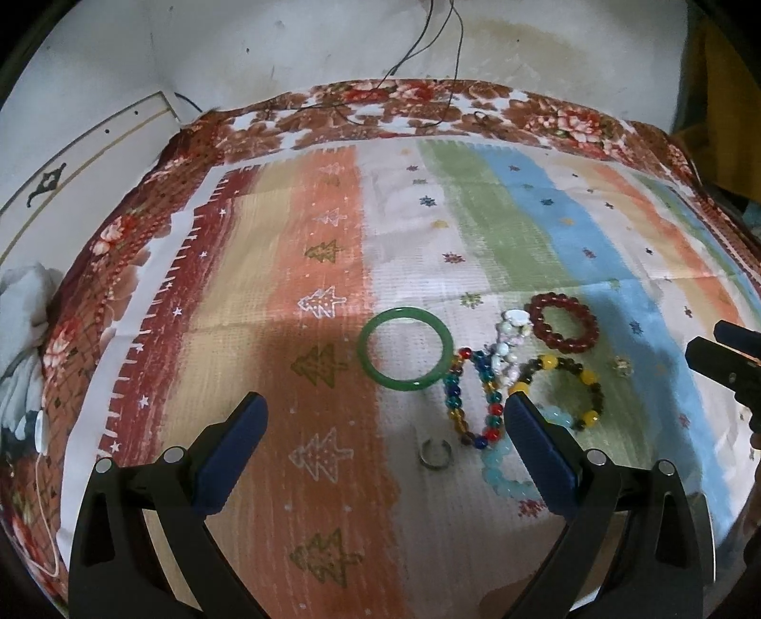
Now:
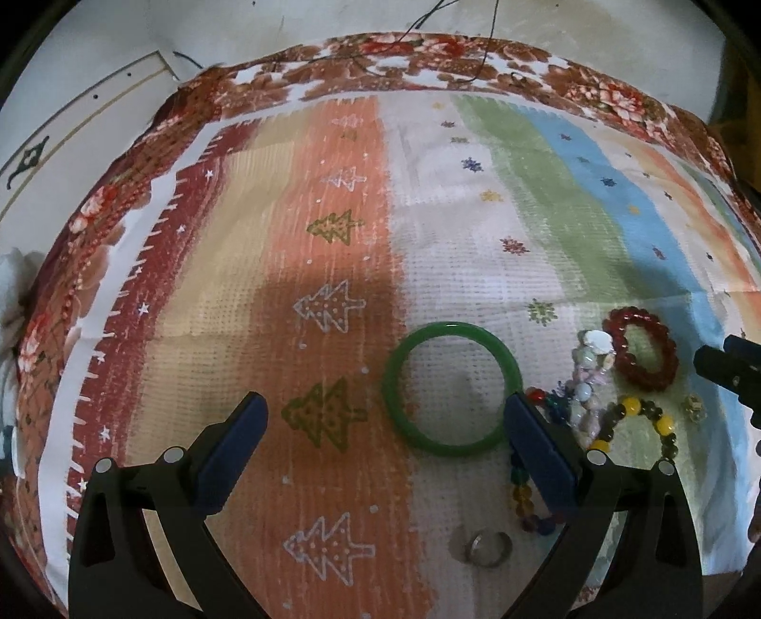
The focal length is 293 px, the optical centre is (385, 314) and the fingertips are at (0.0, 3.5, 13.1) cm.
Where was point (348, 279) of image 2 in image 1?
[334, 285]
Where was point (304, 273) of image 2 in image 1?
[304, 283]
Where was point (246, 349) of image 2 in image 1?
[264, 331]
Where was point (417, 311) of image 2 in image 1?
[381, 303]
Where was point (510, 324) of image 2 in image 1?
[446, 308]
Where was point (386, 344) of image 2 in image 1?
[360, 324]
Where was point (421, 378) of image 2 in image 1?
[384, 344]
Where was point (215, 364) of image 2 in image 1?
[240, 341]
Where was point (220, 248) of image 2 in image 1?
[239, 269]
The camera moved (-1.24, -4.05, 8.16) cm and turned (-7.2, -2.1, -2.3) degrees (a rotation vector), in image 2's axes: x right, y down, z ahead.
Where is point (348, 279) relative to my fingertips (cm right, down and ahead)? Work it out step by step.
In image 1: (334, 285)
Lens distortion: small
With the camera's turn undone = (334, 285) rotated by (7.2, 2.1, 2.3) degrees = (346, 246)
Disparity in y = 246 - 279 = -33 px
Pixels from centre = 246 - 314 = -68 px
Depth = (focal length * move down - pixels from centre * move ahead) / disparity = (293 * (-4.05) - (-68) * 8.16) / (-33) = (-1186.65 - (-554.88)) / (-33) = -631.77 / (-33) = 19.1 cm
Right of the camera = (x - centre x) * depth / focal length = (348 - 385) * 19.1 / 293 = -2.4 cm
Down from the camera = (y - centre y) * depth / focal length = (279 - 314) * 19.1 / 293 = -2.3 cm
Offset = (right, down, depth) - fingertips = (-2.4, -2.3, 19.1) - (0.0, 3.5, 13.1) = (-2.4, -5.8, 6.0) cm
Would the fingertips close on that exact spot? no
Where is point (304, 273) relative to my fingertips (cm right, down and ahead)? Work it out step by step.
In image 1: (304, 283)
Lens distortion: small
With the camera's turn undone = (304, 283) rotated by (7.2, 2.1, 2.3) degrees = (316, 242)
Disparity in y = 242 - 273 = -31 px
Pixels from centre = 242 - 314 = -72 px
Depth = (focal length * move down - pixels from centre * move ahead) / disparity = (293 * (-4.05) - (-72) * 8.16) / (-31) = (-1186.65 - (-587.52)) / (-31) = -599.13 / (-31) = 19.3 cm
Right of the camera ~ -5.5 cm
Down from the camera ~ -2.8 cm
Offset = (right, down, depth) - fingertips = (-5.5, -2.8, 19.3) - (0.0, 3.5, 13.1) = (-5.5, -6.3, 6.2) cm
Would the fingertips close on that exact spot? no
